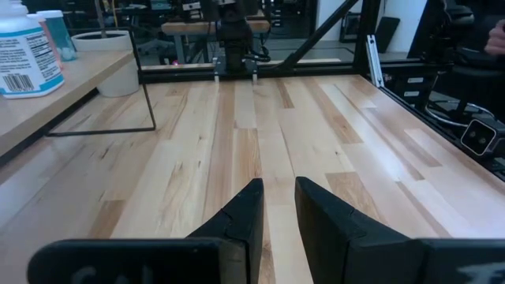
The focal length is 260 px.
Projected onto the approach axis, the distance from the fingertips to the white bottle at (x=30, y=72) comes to 14 cm.
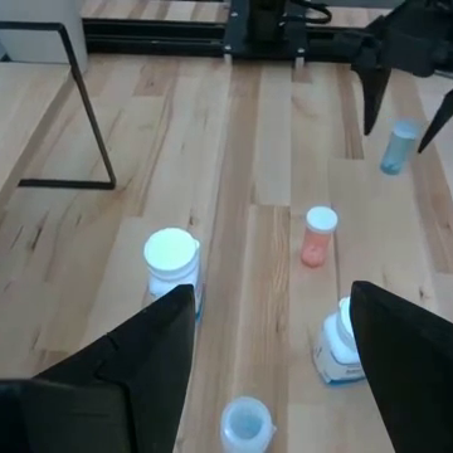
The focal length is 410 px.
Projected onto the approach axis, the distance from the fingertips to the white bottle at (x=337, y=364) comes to 14 cm.
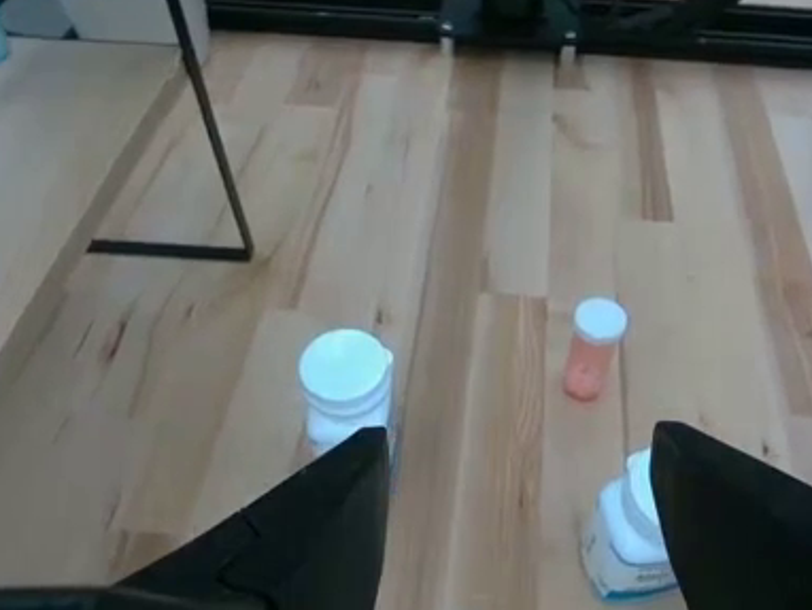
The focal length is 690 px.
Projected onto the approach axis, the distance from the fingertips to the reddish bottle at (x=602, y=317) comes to 23 cm.
